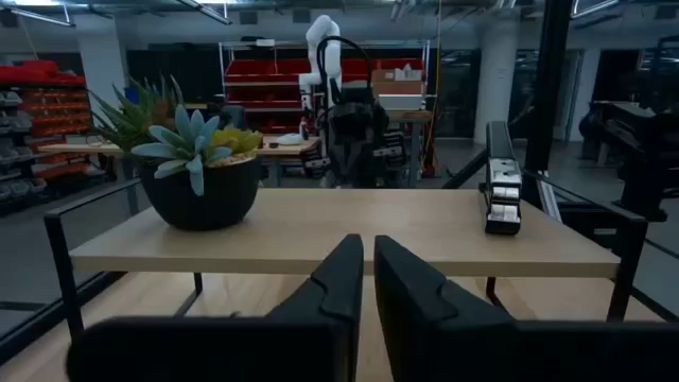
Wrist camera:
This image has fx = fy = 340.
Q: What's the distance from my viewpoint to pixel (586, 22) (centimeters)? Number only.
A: 400
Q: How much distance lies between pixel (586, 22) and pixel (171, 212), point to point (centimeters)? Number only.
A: 521
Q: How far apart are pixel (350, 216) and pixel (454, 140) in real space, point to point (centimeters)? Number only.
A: 469
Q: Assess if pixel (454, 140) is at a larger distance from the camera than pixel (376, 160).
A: yes
